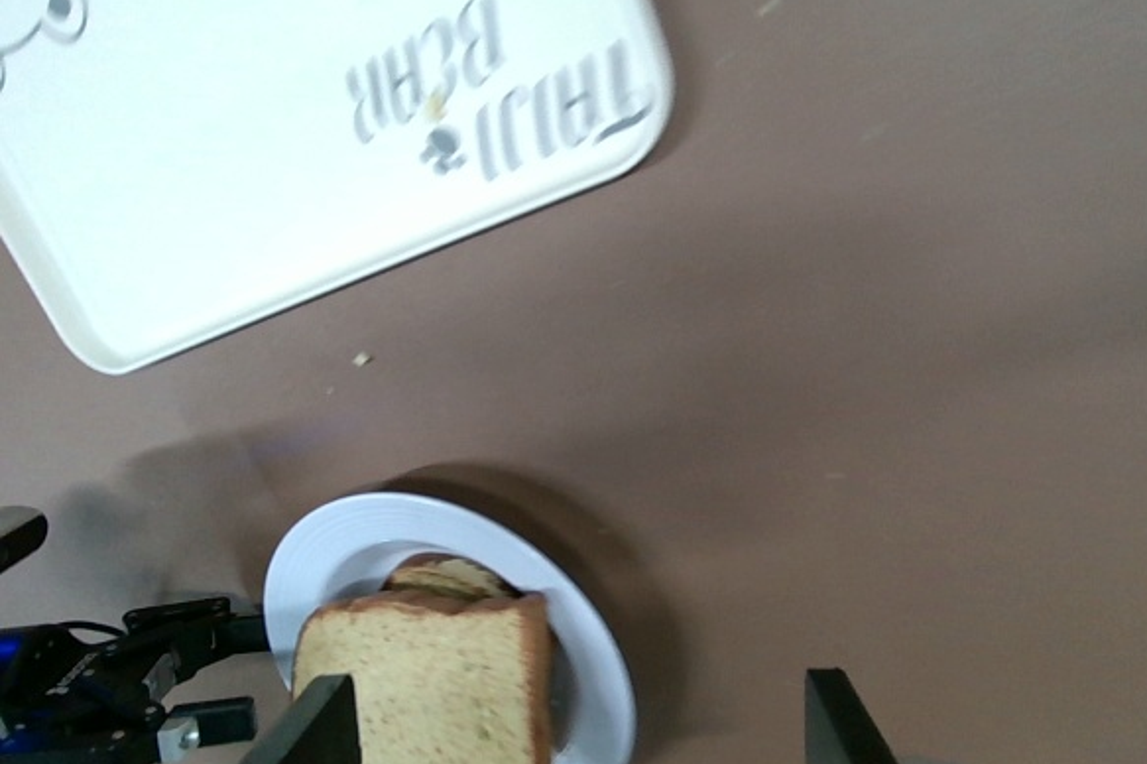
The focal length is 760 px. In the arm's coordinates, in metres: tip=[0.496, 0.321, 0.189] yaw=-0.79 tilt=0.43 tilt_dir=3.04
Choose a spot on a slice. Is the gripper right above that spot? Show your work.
Slice: pixel (447, 672)
Where the gripper would land: (748, 387)
Gap right in the picture ~ -0.128 m
Gap up in the picture ~ -0.142 m
Picture right, in the arm's axes = (cos(yaw), sin(yaw)) = (cos(-0.79), sin(-0.79)) = (0.704, -0.710)
Picture up, in the arm's axes = (-sin(yaw), cos(yaw)) = (0.710, 0.704)
Move = gap right * picture right + gap up * picture up = -0.128 * (0.704, -0.710) + (-0.142) * (0.710, 0.704) = (-0.191, -0.009) m
New position = tip + move = (0.496, 0.321) + (-0.191, -0.009) = (0.305, 0.312) m
Distance to move = sqrt((-0.191)**2 + (-0.009)**2) = 0.191 m
Lined up (within 0.02 m)? 0.191 >= 0.02, so no
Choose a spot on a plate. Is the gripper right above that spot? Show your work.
Plate: pixel (343, 548)
Where the gripper would land: (748, 387)
Gap right in the picture ~ -0.201 m
Gap up in the picture ~ -0.101 m
Picture right, in the arm's axes = (cos(yaw), sin(yaw)) = (cos(-0.79), sin(-0.79)) = (0.704, -0.710)
Picture up, in the arm's axes = (-sin(yaw), cos(yaw)) = (0.710, 0.704)
Move = gap right * picture right + gap up * picture up = -0.201 * (0.704, -0.710) + (-0.101) * (0.710, 0.704) = (-0.213, 0.072) m
New position = tip + move = (0.496, 0.321) + (-0.213, 0.072) = (0.283, 0.393) m
Distance to move = sqrt((-0.213)**2 + 0.072**2) = 0.225 m
Lined up (within 0.02 m)? 0.225 >= 0.02, so no
